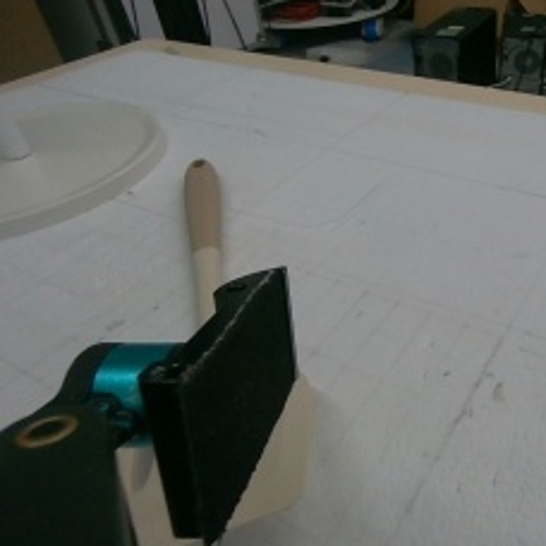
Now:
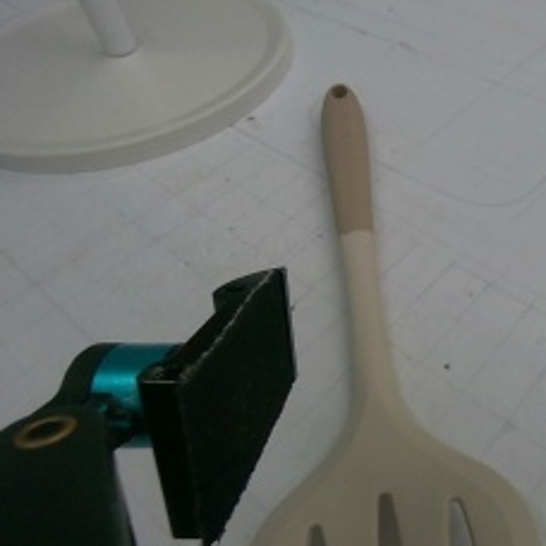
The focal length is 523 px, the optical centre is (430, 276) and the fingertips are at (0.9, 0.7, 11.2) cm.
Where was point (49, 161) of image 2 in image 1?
out of view
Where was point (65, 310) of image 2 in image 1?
out of view
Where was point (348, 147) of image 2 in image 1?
[202, 197]
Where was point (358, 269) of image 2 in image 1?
[203, 275]
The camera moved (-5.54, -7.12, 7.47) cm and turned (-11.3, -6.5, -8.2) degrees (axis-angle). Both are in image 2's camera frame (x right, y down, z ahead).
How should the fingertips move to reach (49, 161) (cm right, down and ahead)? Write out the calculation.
In image 1: out of view, so can't triangulate
Estimated depth ≈ 26.5 cm
Right of the camera ≈ -19.6 cm
Down from the camera ≈ -5.9 cm
From the fingertips = (right, down, depth) - fingertips = (-19.6, -5.9, 26.5) - (0.9, 0.7, 11.2) = (-20.5, -6.6, 15.3) cm
Would the fingertips close on that exact spot? no
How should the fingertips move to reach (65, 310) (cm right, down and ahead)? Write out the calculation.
In image 1: out of view, so can't triangulate
Estimated depth ≈ 21.5 cm
Right of the camera ≈ -15.2 cm
Down from the camera ≈ 1.4 cm
From the fingertips = (right, down, depth) - fingertips = (-15.2, 1.4, 21.5) - (0.9, 0.7, 11.2) = (-16.1, 0.7, 10.3) cm
Would the fingertips close on that exact spot? no
